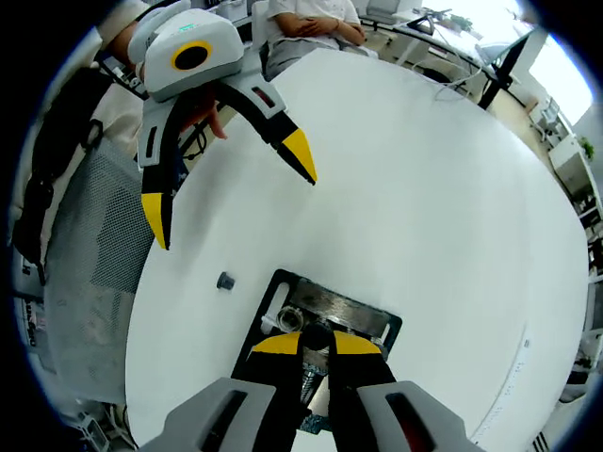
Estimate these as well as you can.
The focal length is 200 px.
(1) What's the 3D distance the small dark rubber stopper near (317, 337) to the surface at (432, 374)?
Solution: 0.171m
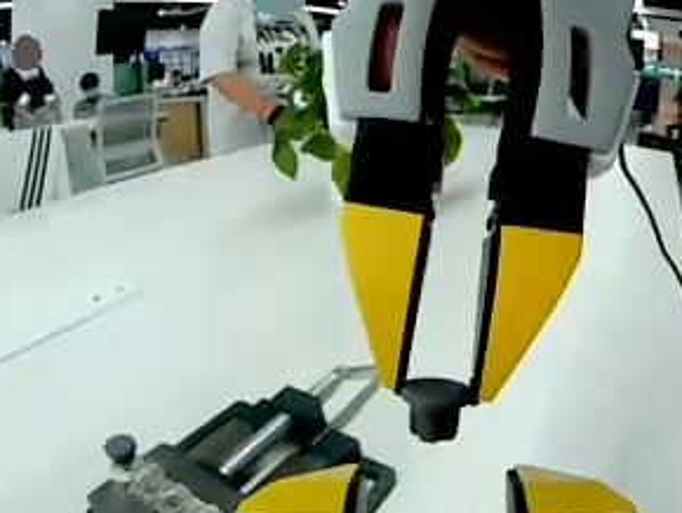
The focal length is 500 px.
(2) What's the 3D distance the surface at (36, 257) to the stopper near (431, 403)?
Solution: 0.746m
